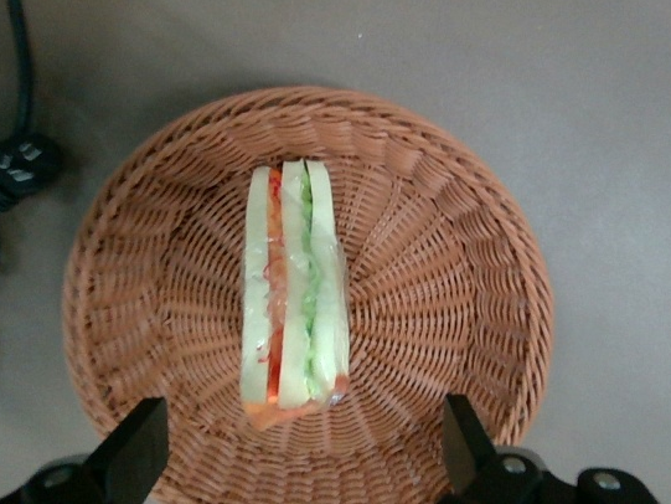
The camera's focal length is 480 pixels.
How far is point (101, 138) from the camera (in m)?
0.319
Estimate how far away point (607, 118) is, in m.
0.315
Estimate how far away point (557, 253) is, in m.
0.330
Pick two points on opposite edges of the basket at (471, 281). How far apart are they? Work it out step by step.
Actual span ≈ 28.4 cm
Edge pixels: (65, 295), (551, 295)
Span in pixels = 551 - 65 = 486 px
